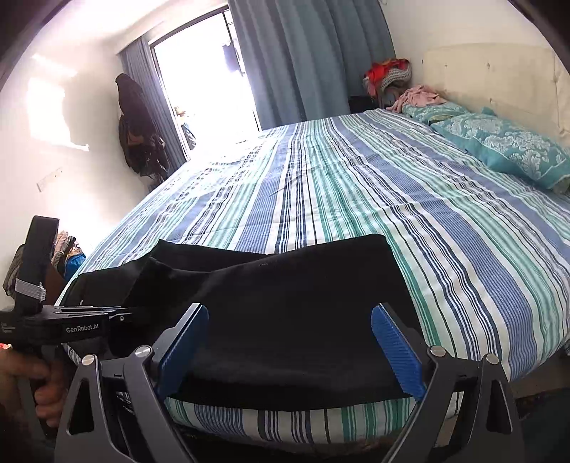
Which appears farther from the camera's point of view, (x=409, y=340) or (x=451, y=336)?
(x=451, y=336)

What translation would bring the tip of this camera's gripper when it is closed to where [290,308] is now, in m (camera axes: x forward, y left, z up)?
(0.082, -0.001, -0.026)

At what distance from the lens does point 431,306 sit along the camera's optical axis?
18.3 cm

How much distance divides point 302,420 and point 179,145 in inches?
119.97

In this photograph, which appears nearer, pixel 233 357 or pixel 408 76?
pixel 233 357

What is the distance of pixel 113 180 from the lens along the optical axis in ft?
5.91

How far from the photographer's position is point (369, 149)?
69.0cm

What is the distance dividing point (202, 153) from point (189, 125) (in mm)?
1923

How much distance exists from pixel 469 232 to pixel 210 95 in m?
3.63

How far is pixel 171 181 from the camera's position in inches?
39.67

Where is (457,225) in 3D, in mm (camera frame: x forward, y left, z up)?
(265, -261, 30)

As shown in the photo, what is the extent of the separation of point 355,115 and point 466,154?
1101mm

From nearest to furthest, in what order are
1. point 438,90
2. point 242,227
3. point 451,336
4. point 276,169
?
point 451,336 → point 242,227 → point 276,169 → point 438,90

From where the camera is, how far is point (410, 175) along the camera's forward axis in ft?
1.50

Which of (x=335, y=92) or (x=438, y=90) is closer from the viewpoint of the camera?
(x=438, y=90)

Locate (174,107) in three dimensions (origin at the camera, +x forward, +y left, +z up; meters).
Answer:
(2.354, 1.617, 1.961)

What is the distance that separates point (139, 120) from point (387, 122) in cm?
242.6

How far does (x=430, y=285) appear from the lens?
0.20 metres

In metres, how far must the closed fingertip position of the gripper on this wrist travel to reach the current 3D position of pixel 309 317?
0.08

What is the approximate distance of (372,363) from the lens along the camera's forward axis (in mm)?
155

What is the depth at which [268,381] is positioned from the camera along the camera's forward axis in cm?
16.0

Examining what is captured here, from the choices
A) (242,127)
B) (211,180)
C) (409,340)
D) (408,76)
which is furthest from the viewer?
(242,127)

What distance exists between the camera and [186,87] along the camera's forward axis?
2.46 m

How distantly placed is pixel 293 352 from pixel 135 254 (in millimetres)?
472

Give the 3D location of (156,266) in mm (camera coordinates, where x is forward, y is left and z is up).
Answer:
(243, 167, -28)

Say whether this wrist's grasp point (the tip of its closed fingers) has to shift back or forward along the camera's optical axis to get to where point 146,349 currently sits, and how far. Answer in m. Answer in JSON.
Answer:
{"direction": "back", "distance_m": 0.063}

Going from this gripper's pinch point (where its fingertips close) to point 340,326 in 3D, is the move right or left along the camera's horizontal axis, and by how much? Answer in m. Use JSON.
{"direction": "right", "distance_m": 0.046}
